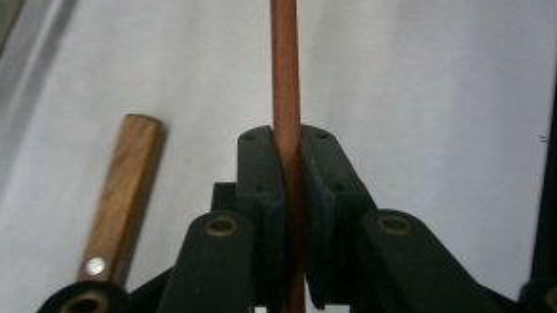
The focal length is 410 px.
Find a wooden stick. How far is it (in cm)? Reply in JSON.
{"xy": [132, 167], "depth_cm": 16.4}
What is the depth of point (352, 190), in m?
0.077
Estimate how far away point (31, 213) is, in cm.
17.0
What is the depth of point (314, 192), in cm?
8.2
